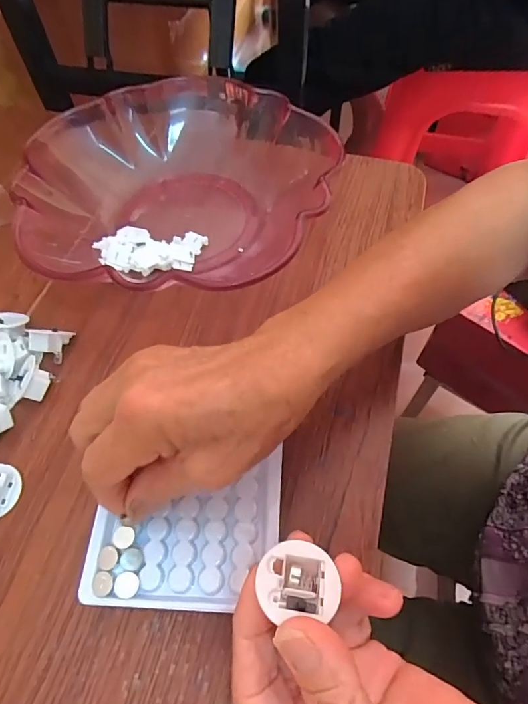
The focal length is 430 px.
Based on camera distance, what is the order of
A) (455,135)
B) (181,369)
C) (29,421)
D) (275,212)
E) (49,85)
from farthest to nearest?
(455,135) > (49,85) > (275,212) > (29,421) > (181,369)

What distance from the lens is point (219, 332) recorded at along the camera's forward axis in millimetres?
335

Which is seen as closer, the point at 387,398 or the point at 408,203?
the point at 387,398

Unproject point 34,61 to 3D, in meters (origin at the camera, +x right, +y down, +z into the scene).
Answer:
(-0.315, -0.399, 0.601)

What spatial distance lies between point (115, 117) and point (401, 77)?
0.485m

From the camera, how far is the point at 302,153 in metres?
0.421

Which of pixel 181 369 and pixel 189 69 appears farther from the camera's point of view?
pixel 189 69

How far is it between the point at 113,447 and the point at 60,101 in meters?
0.664

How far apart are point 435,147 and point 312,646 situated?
127.5 cm

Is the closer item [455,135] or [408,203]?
[408,203]

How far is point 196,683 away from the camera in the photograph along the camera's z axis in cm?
22.0

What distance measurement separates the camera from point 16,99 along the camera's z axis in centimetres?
64.1

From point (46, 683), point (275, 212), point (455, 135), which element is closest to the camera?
point (46, 683)

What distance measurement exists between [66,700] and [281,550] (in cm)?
14.6

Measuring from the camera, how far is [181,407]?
17.4cm

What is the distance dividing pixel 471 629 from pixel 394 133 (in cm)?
74.0

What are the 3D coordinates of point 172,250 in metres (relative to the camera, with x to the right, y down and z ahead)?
(-0.075, -0.083, 0.355)

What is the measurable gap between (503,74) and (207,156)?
20.53 inches

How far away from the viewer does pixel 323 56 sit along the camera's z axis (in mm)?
687

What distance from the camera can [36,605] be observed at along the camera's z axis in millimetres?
237

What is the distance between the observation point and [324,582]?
17.0 centimetres

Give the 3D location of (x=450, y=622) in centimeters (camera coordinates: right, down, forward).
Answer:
(17.2, 24.9, 39.6)

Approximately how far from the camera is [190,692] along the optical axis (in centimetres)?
21.7
